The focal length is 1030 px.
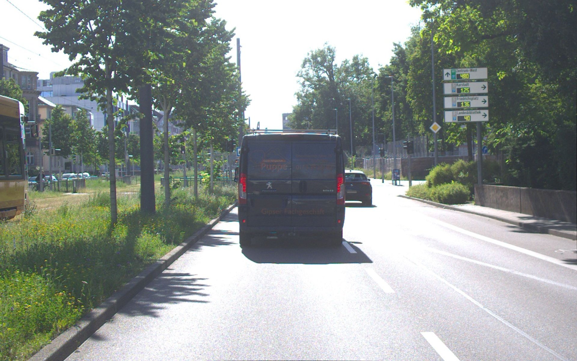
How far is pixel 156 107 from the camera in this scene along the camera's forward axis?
82.0 feet

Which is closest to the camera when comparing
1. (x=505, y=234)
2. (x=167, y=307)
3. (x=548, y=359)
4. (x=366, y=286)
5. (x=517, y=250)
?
(x=548, y=359)

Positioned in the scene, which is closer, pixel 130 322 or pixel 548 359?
pixel 548 359

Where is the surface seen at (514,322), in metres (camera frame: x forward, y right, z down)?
(10.22, 2.26, 1.44)

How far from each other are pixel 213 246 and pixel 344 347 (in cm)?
1141

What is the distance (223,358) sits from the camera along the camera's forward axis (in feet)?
27.6

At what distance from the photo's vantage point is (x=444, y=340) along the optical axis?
902 centimetres

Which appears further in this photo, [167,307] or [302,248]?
[302,248]

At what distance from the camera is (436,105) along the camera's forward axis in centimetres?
5212

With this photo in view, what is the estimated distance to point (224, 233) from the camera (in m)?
23.7

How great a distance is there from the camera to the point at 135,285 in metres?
12.3

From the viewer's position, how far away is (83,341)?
8.50 m

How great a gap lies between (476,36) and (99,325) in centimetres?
2866

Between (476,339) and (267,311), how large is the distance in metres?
2.55

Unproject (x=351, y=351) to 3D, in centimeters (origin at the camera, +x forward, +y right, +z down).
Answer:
(861, 54, 145)

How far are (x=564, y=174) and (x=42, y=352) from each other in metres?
29.0

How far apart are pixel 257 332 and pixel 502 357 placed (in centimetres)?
233

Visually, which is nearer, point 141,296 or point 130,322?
point 130,322

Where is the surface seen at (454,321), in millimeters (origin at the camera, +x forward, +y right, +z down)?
(10174, 1663, 1420)

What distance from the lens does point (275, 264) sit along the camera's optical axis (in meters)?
16.2

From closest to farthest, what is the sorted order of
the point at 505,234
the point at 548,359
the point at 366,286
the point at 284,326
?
the point at 548,359, the point at 284,326, the point at 366,286, the point at 505,234

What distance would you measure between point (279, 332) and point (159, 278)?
4.24 meters

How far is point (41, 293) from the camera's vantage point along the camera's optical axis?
926cm
